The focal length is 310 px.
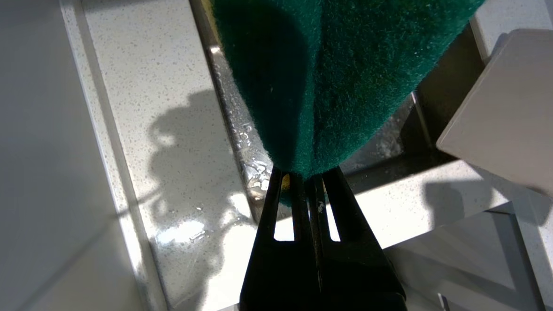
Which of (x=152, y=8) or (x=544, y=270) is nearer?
(x=152, y=8)

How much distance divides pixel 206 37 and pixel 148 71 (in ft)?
0.300

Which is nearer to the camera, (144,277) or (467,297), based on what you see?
(144,277)

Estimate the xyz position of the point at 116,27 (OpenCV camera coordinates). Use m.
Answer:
(-0.200, -0.160, 0.385)

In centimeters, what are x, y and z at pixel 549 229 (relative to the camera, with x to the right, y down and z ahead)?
(49.2, 13.4, 54.1)

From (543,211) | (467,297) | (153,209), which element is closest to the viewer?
(153,209)

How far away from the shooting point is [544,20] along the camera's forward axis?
1.740 ft

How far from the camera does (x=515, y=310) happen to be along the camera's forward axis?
65.5cm

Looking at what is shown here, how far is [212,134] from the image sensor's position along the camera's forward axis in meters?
0.395

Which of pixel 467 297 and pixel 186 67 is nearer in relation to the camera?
pixel 186 67

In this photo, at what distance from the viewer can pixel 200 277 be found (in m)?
0.450

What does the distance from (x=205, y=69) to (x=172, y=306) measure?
338mm

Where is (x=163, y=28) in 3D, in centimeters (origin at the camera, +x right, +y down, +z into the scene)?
(-14.6, -16.3, 39.6)

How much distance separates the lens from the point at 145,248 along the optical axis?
42.2 cm

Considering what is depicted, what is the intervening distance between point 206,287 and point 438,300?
0.830m

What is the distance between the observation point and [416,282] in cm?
103.5

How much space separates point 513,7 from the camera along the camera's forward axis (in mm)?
521

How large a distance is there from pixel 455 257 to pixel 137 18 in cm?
88.7

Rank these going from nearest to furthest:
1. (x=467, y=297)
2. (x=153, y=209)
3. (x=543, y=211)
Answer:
1. (x=153, y=209)
2. (x=543, y=211)
3. (x=467, y=297)

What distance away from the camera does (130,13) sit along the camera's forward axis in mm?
390

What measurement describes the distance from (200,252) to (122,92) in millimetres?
244

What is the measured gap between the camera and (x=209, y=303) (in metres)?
0.449

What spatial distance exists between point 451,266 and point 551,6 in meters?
0.637
